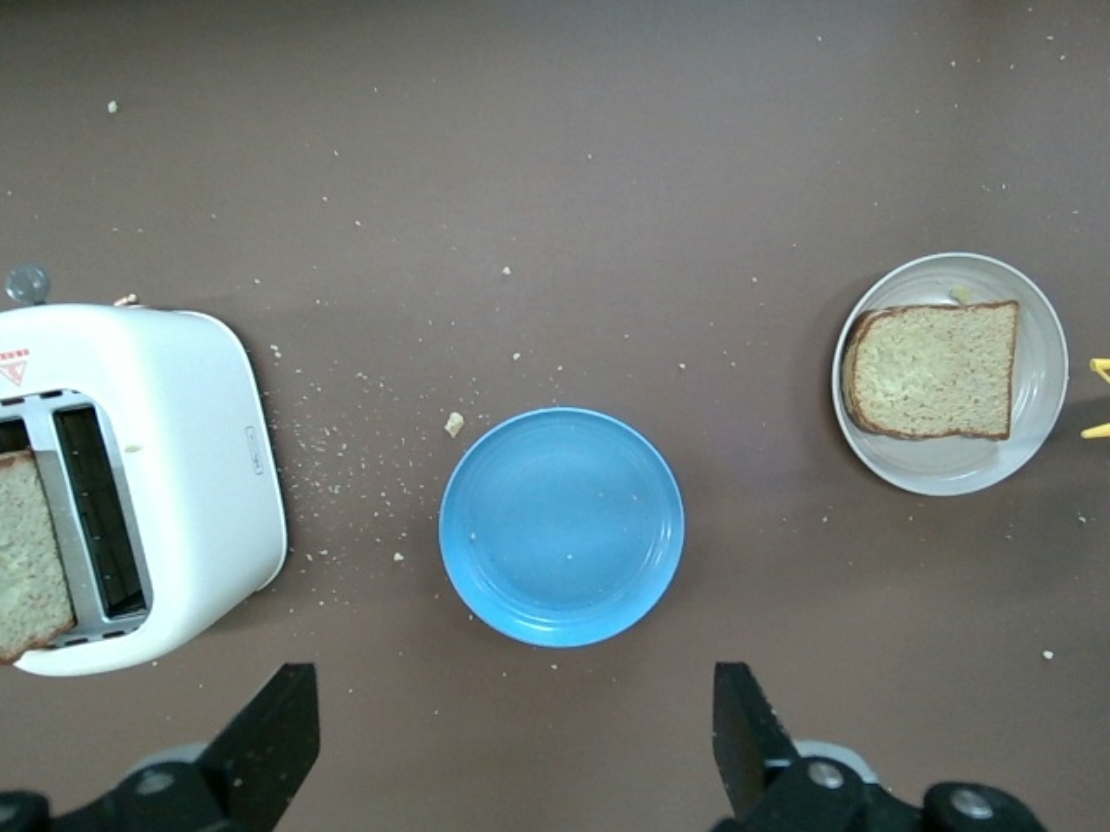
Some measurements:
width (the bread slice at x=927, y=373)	0.142 m.
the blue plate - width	0.197 m.
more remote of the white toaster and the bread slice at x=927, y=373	The bread slice.
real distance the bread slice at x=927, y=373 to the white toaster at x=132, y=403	0.568 m.
